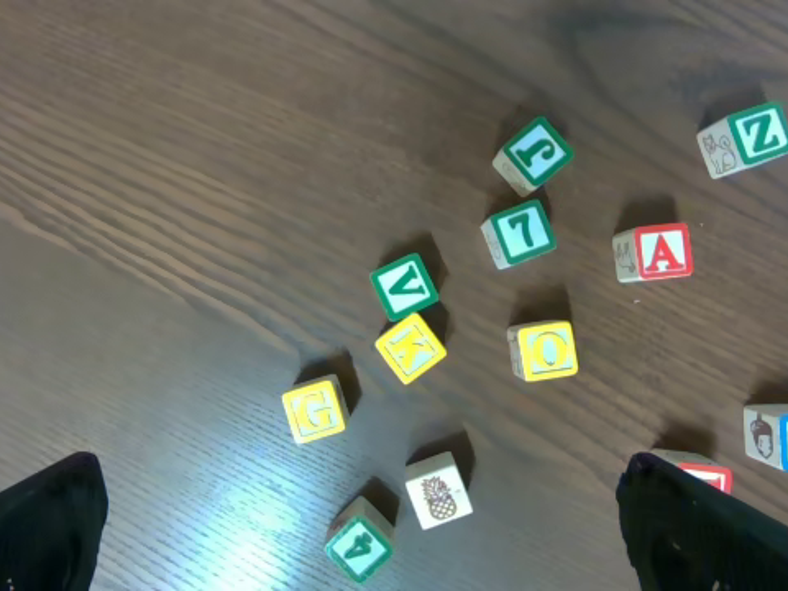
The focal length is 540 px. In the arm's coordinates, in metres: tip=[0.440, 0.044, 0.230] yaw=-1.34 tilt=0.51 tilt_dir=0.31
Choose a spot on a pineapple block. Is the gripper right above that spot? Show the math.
Pineapple block: at (435, 485)
Spot straight below the gripper: (370, 370)
Gap right in the image ≈ 0.038 m
Gap up in the image ≈ -0.061 m
Image right, in the arm's axes = (cos(yaw), sin(yaw)) = (cos(-1.34), sin(-1.34)) = (0.229, -0.973)
Image up, in the arm's axes = (-sin(yaw), cos(yaw)) = (0.973, 0.229)
Move = gap right · image right + gap up · image up = 0.038 · (0.229, -0.973) + (-0.061) · (0.973, 0.229) = (-0.051, -0.051) m
New position = tip + move = (0.440, 0.044) + (-0.051, -0.051) = (0.389, -0.007) m
Distance to move = √((-0.051)² + (-0.051)²) = 0.072 m
Lined up (within 0.02 m)? 0.072 ≥ 0.02, so no
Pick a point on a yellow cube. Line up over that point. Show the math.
Yellow cube: at (412, 352)
Spot straight below the gripper: (370, 370)
Gap right in the image ≈ 0.024 m
Gap up in the image ≈ 0.013 m
Image right, in the arm's axes = (cos(yaw), sin(yaw)) = (cos(-1.34), sin(-1.34)) = (0.229, -0.973)
Image up, in the arm's axes = (-sin(yaw), cos(yaw)) = (0.973, 0.229)
Move = gap right · image right + gap up · image up = 0.024 · (0.229, -0.973) + 0.013 · (0.973, 0.229) = (0.018, -0.020) m
New position = tip + move = (0.440, 0.044) + (0.018, -0.020) = (0.458, 0.024) m
Distance to move = √(0.018² + (-0.020)²) = 0.027 m
Lined up before the move (within 0.02 m)? 0.027 ≥ 0.02, so no
